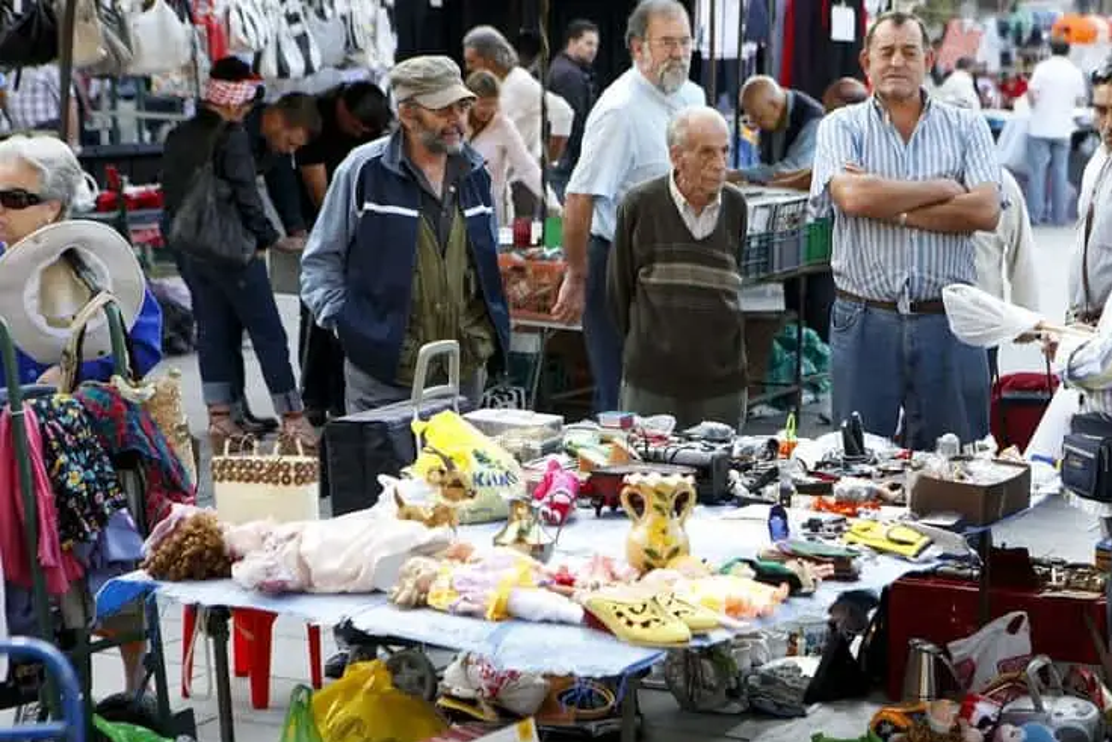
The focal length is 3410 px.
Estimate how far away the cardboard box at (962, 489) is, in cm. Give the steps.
Edges: (909, 491), (1031, 496)
Actual span ≈ 31.5 cm
Span in pixels = √((1031 − 909)² + (496 − 491)²) = 122 px
Depth = focal length × actual span ÷ span in pixels = 3410 × 31.5 ÷ 122 = 880.5 cm
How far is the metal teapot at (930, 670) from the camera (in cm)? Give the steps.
Edges: (921, 638), (921, 703)
Actual span ≈ 18.8 cm
Span in pixels = 703 − 638 = 65 px
Depth = focal length × actual span ÷ span in pixels = 3410 × 18.8 ÷ 65 = 986.3 cm
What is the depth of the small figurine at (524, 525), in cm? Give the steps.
Edges: (496, 534), (551, 554)
Actual span ≈ 13.9 cm
Span in pixels = √((551 − 496)² + (554 − 534)²) = 59 px
Depth = focal length × actual span ÷ span in pixels = 3410 × 13.9 ÷ 59 = 803.4 cm
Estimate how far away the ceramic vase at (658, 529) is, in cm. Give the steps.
Edges: (645, 472), (645, 574)
Actual span ≈ 23.6 cm
Span in pixels = 574 − 472 = 102 px
Depth = focal length × actual span ÷ span in pixels = 3410 × 23.6 ÷ 102 = 789.0 cm
